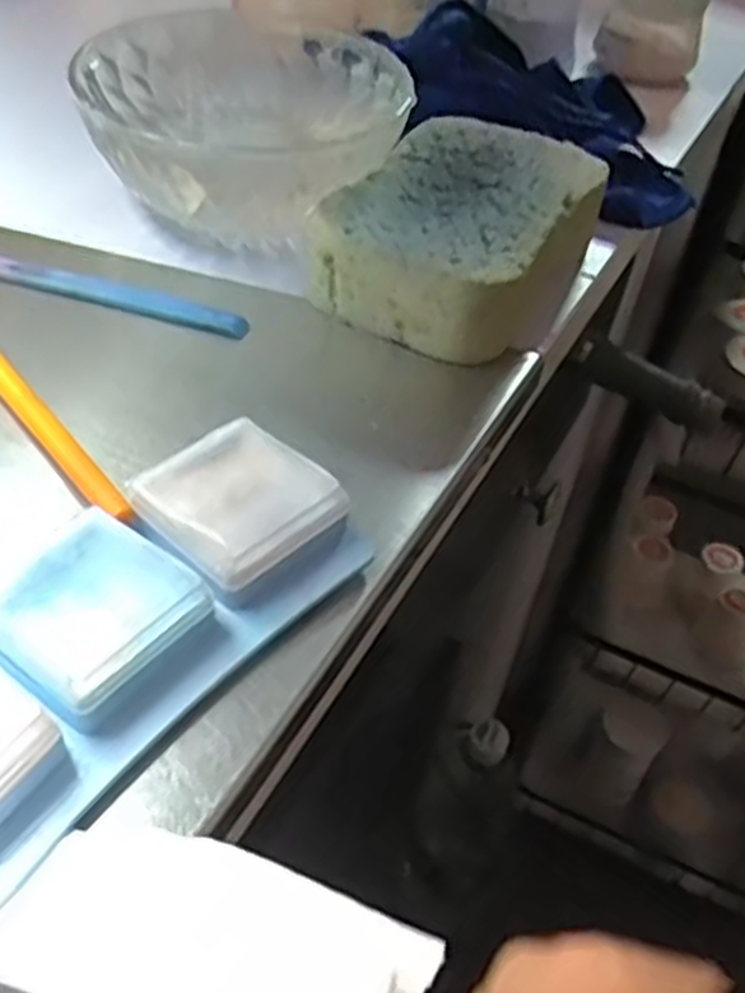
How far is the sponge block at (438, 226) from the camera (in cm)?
34.8
